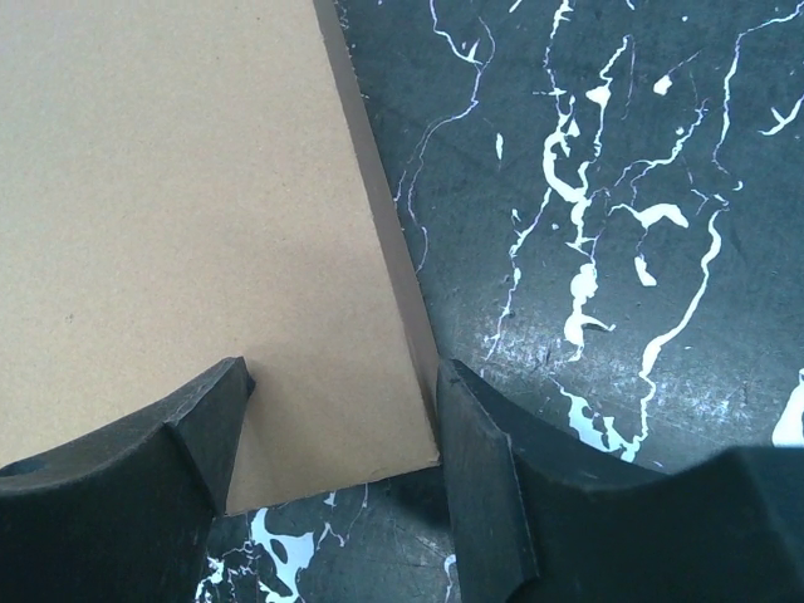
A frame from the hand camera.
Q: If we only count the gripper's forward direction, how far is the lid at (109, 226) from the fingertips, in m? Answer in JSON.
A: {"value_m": 0.055}
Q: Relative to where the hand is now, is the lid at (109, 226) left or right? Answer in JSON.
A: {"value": "left"}
